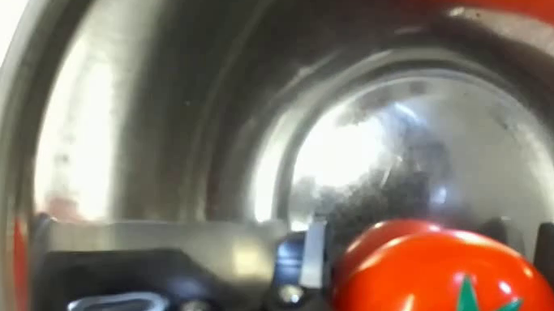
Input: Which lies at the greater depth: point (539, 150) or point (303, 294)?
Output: point (539, 150)
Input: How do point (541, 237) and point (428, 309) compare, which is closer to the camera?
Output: point (428, 309)
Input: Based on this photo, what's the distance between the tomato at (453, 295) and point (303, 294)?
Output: 3.6 cm
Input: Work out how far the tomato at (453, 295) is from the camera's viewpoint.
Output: 13.1 cm
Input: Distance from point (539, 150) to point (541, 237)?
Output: 3.2 cm
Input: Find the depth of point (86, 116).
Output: 12.1 cm
